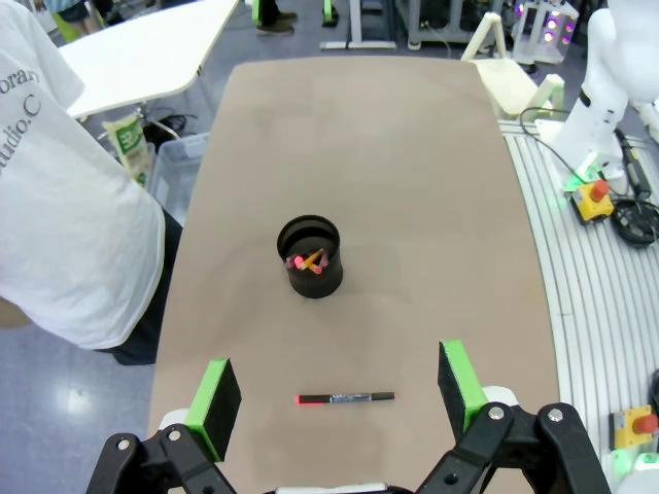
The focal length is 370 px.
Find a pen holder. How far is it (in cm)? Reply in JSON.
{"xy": [307, 234], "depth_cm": 51.9}
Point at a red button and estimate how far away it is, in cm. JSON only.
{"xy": [600, 189], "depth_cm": 64.5}
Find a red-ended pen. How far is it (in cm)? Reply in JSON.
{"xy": [365, 396], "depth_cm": 47.2}
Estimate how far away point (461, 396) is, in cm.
11.1
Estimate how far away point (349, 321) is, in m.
0.531
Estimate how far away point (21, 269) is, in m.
0.424
